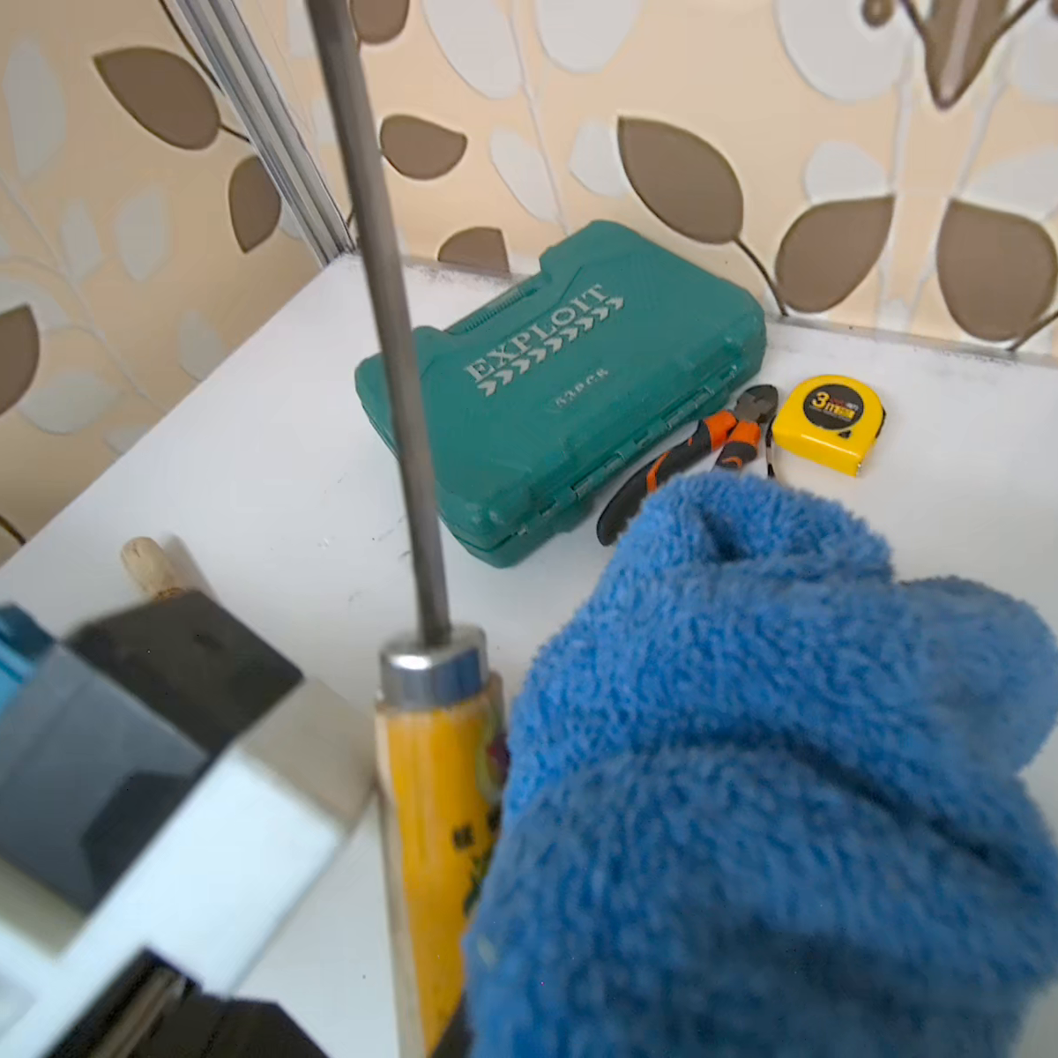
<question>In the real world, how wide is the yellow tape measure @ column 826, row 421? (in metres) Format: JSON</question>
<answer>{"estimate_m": 0.058}</answer>
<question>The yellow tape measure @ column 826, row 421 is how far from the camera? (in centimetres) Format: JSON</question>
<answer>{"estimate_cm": 36.2}</answer>
